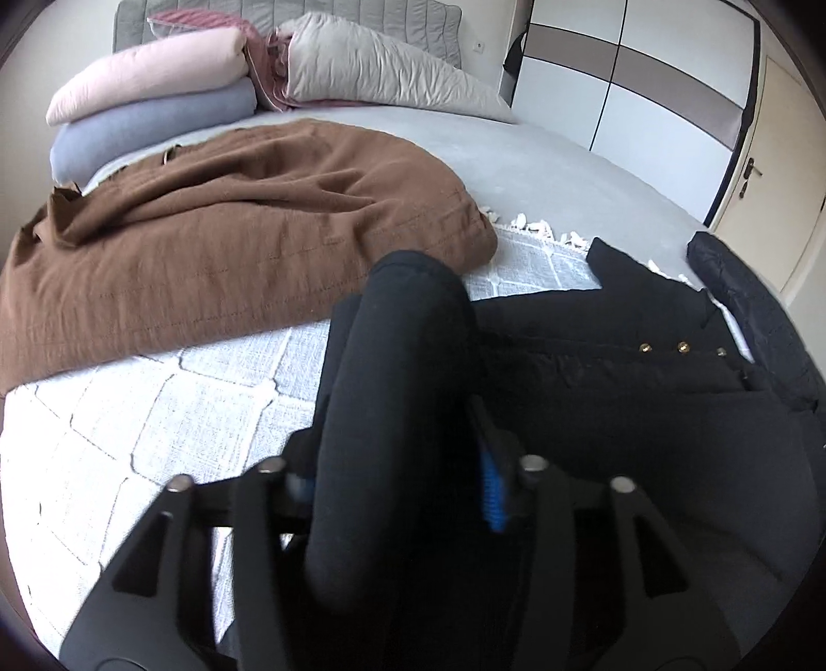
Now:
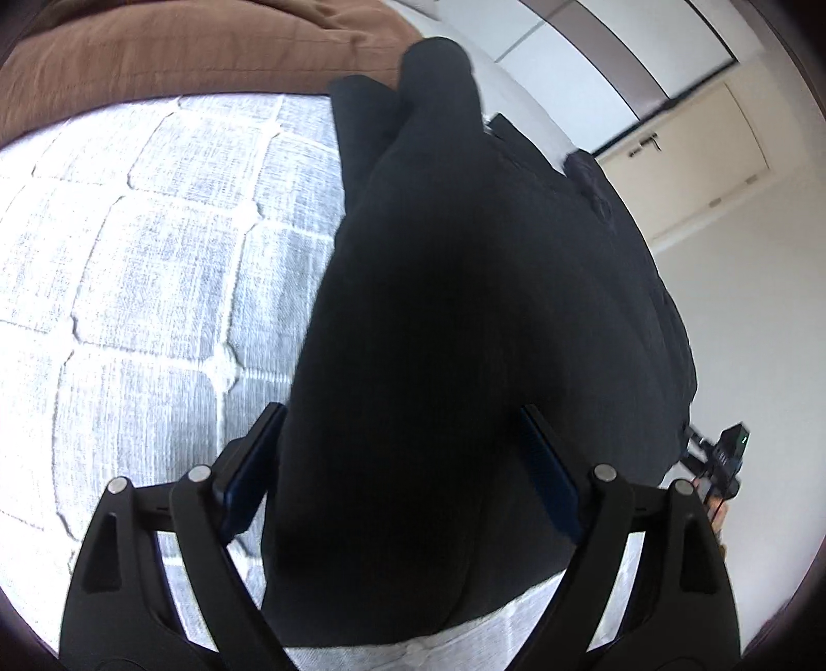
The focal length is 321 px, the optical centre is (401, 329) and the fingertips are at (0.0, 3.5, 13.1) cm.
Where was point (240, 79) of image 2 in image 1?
[231, 324]
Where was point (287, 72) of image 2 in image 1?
[281, 304]
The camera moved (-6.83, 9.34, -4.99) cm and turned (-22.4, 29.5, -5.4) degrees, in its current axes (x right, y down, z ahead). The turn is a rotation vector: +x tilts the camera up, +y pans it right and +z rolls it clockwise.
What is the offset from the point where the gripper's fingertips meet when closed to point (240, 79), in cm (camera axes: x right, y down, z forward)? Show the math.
Match in image 1: (231, 324)
Lens distortion: too large to triangulate
Estimated depth ≈ 13.9 cm
Right of the camera ≈ -10.4 cm
Down from the camera ≈ -16.3 cm
Offset = (right, down, depth) − fingertips = (-10.4, -16.3, 13.9) − (0.0, 3.5, 13.1) = (-10.4, -19.8, 0.8) cm
Between the fingers? no
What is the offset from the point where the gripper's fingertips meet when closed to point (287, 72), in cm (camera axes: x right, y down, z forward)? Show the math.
Match in image 1: (281, 304)
Lens distortion: too large to triangulate
Estimated depth ≈ 15.8 cm
Right of the camera ≈ -7.9 cm
Down from the camera ≈ -17.9 cm
Offset = (right, down, depth) − fingertips = (-7.9, -17.9, 15.8) − (0.0, 3.5, 13.1) = (-7.9, -21.4, 2.7) cm
Between the fingers? no
